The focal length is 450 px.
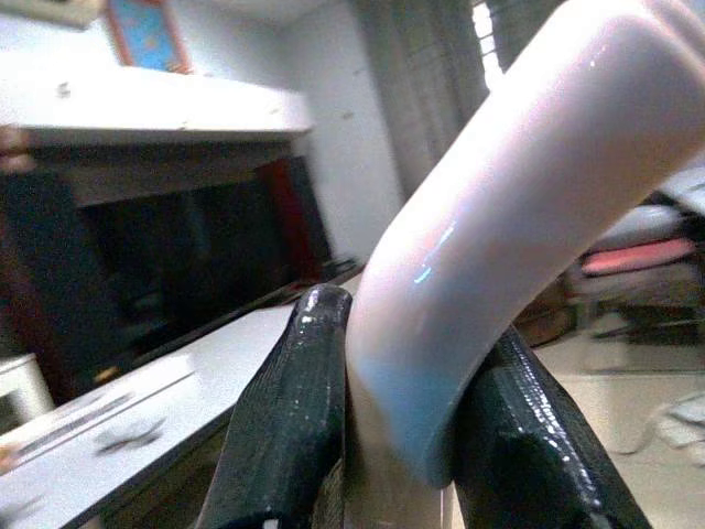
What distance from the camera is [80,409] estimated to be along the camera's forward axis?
3.541ft

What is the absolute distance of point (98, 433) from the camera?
1013 mm

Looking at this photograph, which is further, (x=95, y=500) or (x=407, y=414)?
(x=95, y=500)

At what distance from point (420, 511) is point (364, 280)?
0.127 ft

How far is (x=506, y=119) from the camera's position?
0.194 ft

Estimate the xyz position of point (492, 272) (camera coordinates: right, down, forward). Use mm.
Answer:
(19, 2, 58)

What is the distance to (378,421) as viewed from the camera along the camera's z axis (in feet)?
0.212

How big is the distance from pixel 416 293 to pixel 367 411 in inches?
0.77

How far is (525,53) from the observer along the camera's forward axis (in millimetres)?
62

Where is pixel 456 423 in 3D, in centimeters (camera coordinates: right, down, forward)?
(1.6, 2.5, 6.7)

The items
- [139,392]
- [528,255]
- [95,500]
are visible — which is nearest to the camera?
[528,255]

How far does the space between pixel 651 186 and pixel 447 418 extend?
0.141ft

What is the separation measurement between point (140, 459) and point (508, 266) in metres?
0.950

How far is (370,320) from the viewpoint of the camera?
65 mm

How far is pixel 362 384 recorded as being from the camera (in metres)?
0.065

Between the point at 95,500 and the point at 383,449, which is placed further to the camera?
the point at 95,500

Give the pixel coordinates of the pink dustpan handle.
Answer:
(518, 220)

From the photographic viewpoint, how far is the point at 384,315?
63 mm
